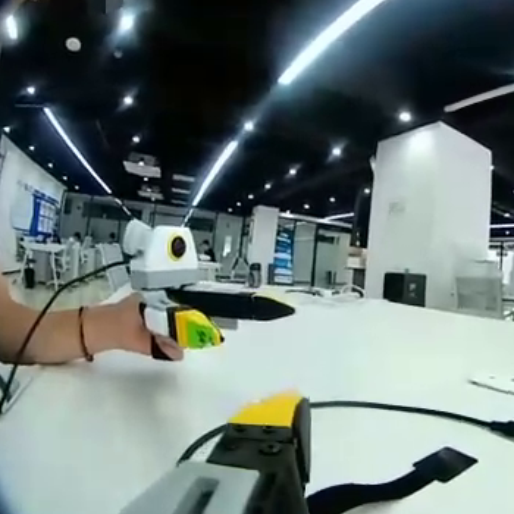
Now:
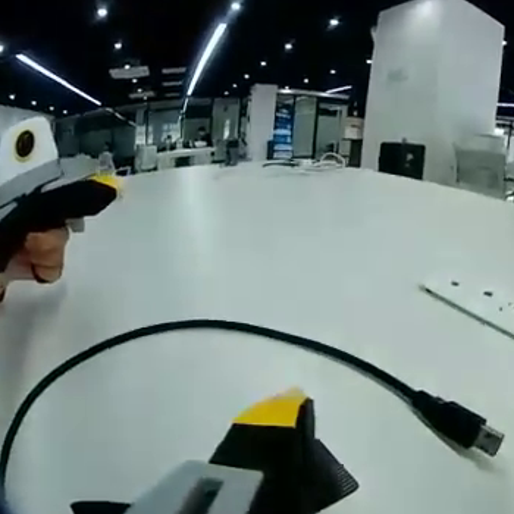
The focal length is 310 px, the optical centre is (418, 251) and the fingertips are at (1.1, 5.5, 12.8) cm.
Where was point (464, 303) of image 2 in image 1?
[502, 387]
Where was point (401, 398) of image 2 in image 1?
[483, 428]
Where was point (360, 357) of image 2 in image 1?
[453, 412]
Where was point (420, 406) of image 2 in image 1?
[495, 427]
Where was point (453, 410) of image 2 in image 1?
out of view
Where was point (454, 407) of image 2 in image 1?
out of view
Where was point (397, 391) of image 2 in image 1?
[479, 425]
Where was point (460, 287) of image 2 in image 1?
[496, 378]
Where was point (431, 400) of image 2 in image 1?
[499, 423]
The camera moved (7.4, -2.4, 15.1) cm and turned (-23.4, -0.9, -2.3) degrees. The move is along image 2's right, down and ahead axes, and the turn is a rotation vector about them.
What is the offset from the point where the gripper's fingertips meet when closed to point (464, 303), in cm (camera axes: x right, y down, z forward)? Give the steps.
In image 1: (502, 387)
Lens distortion: too large to triangulate
Depth by eye ≈ 26.4 cm
Right of the camera = (x - centre x) × depth / focal length = (464 - 418) × 26.4 / 310 = 3.9 cm
Down from the camera = (y - centre y) × depth / focal length = (303 - 251) × 26.4 / 310 = 4.4 cm
Offset = (right, down, depth) - fingertips = (3.9, 4.4, 26.4) - (1.1, 5.5, 12.8) = (2.8, -1.1, 13.6) cm
If I closed now, would that point be between the fingertips? no
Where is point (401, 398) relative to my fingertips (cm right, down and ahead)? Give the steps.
In image 1: (483, 428)
Lens distortion: too large to triangulate
Depth by eye ≈ 15.8 cm
Right of the camera ≈ -0.9 cm
Down from the camera ≈ 8.2 cm
Offset = (right, down, depth) - fingertips = (-0.9, 8.2, 15.8) - (1.1, 5.5, 12.8) = (-2.0, 2.7, 3.0) cm
If I closed now, would that point be between the fingertips? no
